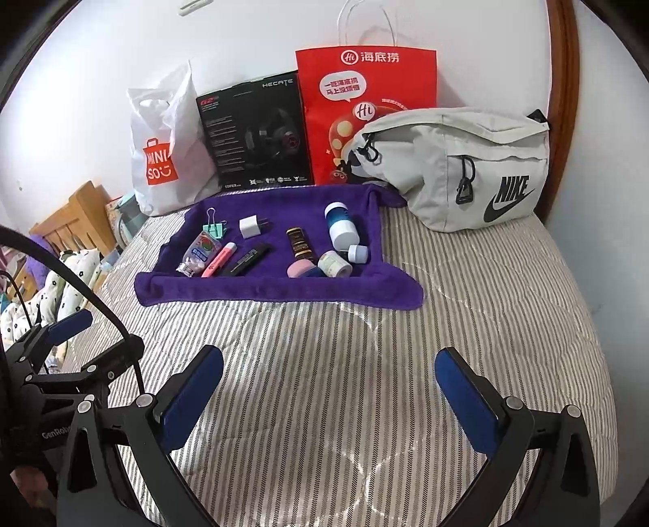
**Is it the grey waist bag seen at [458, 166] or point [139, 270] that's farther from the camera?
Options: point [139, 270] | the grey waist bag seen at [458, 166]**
point [139, 270]

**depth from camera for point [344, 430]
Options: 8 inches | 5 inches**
8 inches

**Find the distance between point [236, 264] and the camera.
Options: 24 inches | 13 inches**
13 inches

